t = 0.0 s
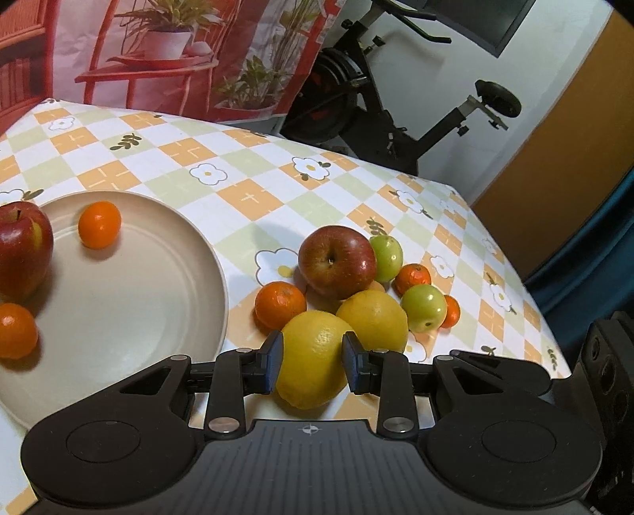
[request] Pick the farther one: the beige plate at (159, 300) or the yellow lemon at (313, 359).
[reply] The beige plate
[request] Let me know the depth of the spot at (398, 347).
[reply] About 8.3 in
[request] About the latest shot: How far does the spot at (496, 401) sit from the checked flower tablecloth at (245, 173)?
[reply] About 13.4 in
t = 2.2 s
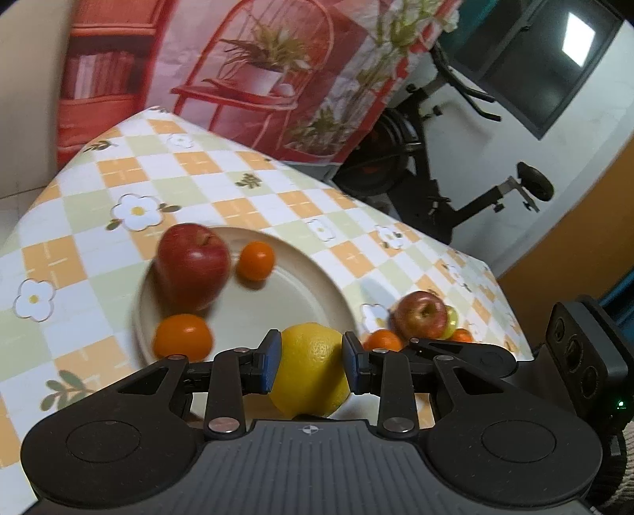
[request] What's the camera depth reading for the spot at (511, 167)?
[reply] About 47.9 in
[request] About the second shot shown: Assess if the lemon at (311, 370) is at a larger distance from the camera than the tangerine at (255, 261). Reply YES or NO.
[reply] NO
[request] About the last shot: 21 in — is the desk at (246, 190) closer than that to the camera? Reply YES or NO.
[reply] YES
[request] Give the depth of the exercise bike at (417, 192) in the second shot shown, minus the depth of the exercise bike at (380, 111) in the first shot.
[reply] 11.1 in
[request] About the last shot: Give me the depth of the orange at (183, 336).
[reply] About 7.1 in
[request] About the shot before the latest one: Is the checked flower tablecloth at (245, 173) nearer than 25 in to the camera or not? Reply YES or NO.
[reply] YES
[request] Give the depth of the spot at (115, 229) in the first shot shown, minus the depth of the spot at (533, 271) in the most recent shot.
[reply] -25.2 in
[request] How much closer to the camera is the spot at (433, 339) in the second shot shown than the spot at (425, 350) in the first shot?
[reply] 2.4 in
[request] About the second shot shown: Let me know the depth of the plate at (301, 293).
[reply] About 11.9 in
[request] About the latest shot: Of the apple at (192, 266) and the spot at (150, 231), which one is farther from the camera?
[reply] The spot at (150, 231)
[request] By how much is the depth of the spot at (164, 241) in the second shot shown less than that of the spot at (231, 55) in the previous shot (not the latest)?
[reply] 21.8 in
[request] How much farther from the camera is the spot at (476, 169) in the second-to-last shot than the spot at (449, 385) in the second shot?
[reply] 47.2 in
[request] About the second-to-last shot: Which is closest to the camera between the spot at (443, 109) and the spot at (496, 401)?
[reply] The spot at (496, 401)
